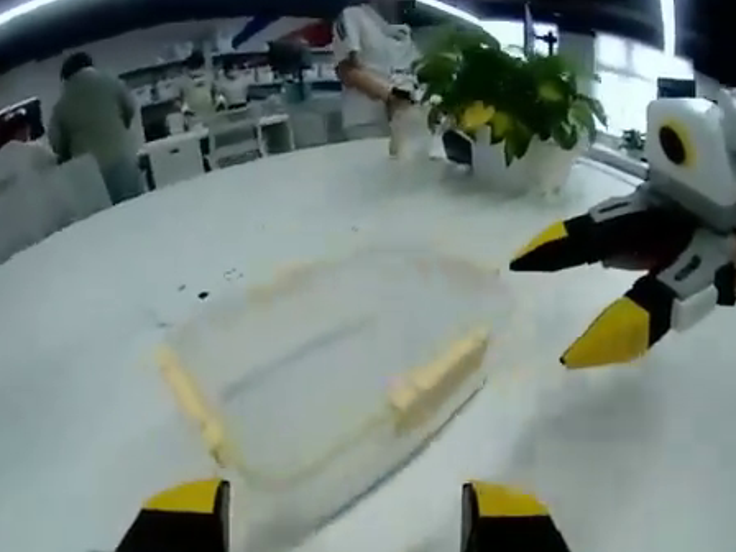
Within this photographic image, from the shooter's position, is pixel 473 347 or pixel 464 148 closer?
pixel 473 347

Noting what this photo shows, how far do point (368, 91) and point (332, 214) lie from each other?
3.249ft

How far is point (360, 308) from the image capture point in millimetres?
289

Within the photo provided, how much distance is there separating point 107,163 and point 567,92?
2258mm

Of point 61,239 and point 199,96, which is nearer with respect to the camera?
point 61,239

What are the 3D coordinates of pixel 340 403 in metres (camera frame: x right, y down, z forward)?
(-0.016, 0.078, 0.203)

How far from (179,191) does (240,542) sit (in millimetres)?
742

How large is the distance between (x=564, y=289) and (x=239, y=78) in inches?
226.57

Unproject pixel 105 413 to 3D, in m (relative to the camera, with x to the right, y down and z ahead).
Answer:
(-0.187, 0.091, 0.180)

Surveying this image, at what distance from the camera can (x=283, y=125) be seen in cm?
266.9

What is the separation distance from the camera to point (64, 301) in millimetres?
309

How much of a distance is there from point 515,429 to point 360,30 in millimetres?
1483

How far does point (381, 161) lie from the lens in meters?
0.818

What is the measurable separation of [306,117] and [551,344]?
281.8 centimetres

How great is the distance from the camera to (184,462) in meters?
0.158

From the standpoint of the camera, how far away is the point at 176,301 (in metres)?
0.301

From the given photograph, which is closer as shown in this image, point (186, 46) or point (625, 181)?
point (625, 181)

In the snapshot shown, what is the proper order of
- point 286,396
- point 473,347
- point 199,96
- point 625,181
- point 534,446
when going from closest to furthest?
point 473,347 → point 534,446 → point 286,396 → point 625,181 → point 199,96

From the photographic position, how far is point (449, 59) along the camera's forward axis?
1.720 ft

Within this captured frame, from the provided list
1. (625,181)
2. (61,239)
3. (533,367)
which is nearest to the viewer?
(533,367)

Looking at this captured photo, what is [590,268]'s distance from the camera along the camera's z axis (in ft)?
1.216

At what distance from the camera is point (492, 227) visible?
1.491 ft

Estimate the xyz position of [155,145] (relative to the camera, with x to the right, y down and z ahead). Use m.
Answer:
(-1.555, -1.044, 2.119)
